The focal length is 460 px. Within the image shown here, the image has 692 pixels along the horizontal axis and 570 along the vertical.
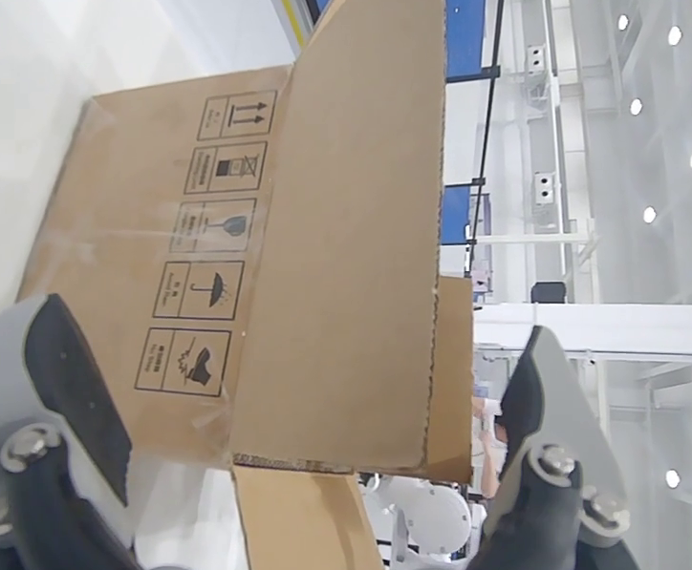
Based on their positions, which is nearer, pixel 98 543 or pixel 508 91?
pixel 98 543

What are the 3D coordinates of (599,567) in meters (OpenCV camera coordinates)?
(0.043, 0.048, 0.077)

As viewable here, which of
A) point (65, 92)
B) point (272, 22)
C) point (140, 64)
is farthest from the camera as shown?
point (272, 22)

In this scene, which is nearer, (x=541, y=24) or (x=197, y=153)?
(x=197, y=153)

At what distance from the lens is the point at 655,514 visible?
5269mm

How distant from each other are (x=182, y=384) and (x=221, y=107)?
0.172 meters

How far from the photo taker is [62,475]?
7.1 cm

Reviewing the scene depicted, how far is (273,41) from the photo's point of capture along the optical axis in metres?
2.318

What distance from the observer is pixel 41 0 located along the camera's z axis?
27.9 cm

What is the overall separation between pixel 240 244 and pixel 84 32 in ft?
0.739

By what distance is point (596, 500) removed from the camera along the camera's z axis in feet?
0.271

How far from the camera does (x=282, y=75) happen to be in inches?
10.94

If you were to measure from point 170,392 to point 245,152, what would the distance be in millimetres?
142

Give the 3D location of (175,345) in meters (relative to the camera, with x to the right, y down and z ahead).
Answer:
(-0.086, 0.030, 0.223)

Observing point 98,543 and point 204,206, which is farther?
point 204,206

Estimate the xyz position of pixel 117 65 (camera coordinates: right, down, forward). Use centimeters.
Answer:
(-18.1, -17.6, 35.0)

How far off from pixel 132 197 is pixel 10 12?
0.444ft

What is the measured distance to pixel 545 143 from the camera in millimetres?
6342

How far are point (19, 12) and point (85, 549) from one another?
0.332 m

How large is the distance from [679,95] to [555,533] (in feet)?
21.646

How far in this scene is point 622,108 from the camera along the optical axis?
6.151 m

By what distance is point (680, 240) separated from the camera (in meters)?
5.153

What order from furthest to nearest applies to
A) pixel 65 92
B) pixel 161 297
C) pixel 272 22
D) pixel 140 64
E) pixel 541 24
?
1. pixel 541 24
2. pixel 272 22
3. pixel 140 64
4. pixel 65 92
5. pixel 161 297
